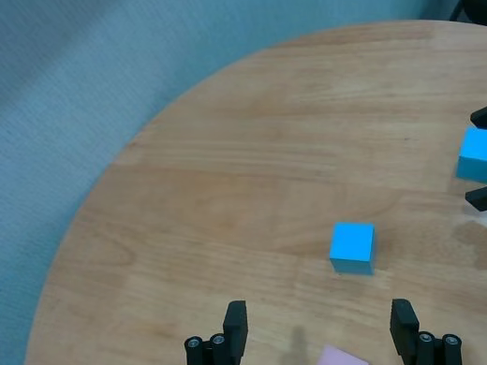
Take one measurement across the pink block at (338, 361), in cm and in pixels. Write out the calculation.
Physical size: about 3.1 cm
Edge pixels: (318, 361), (366, 361)
Apparent size = 366 - 318 = 48 px
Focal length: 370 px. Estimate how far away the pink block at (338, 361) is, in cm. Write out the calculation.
Distance from the camera = focal length * physical size / apparent size = 370 * 3.1 / 48 = 23.9 cm
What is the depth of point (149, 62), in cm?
44.8
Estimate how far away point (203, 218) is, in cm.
36.5
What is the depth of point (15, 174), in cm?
36.7
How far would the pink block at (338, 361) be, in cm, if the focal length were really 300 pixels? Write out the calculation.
Distance from the camera = focal length * physical size / apparent size = 300 * 3.1 / 48 = 19.4 cm
